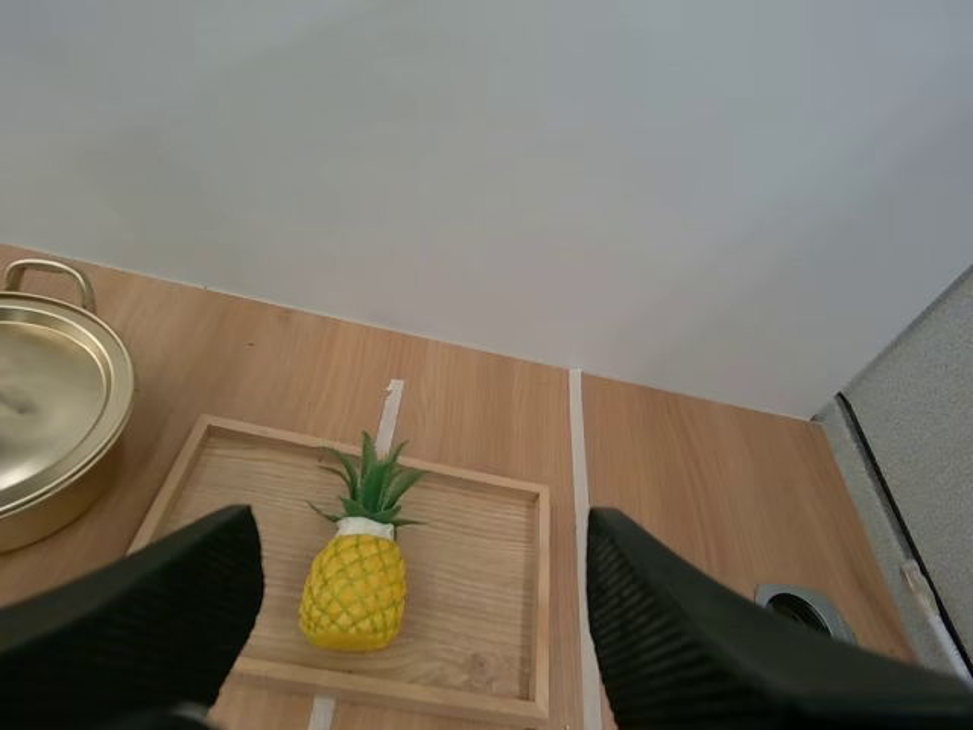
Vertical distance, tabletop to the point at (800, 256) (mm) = 176
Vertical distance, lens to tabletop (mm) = 394
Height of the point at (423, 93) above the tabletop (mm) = 223
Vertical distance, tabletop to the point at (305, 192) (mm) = 125
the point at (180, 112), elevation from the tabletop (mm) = 166
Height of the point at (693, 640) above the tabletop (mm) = 330
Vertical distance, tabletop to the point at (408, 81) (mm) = 228
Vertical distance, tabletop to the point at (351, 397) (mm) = 0
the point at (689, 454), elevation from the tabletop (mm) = 0
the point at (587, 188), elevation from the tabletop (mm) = 186
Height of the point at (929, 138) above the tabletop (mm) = 282
